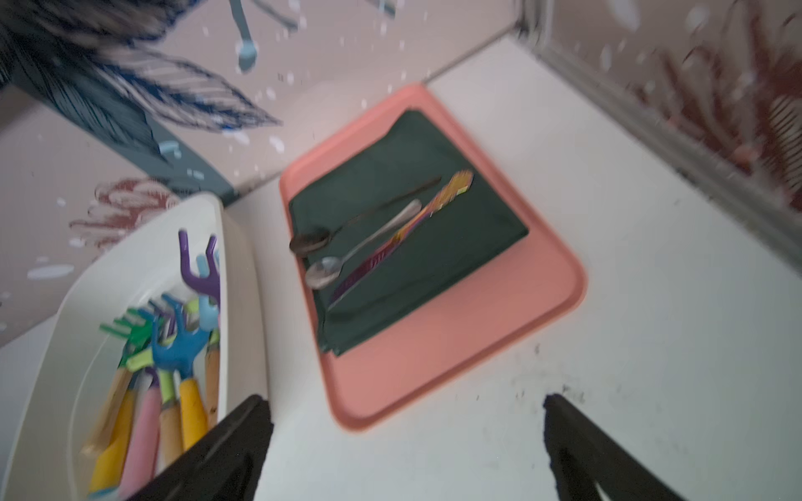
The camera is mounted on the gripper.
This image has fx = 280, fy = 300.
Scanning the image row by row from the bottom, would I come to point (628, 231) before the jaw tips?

no

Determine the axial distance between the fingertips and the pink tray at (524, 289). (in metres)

0.16

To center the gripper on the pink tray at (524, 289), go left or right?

right

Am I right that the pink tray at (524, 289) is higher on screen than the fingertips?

yes

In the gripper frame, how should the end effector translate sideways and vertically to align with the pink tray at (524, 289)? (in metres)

right by 0.12, down by 0.07

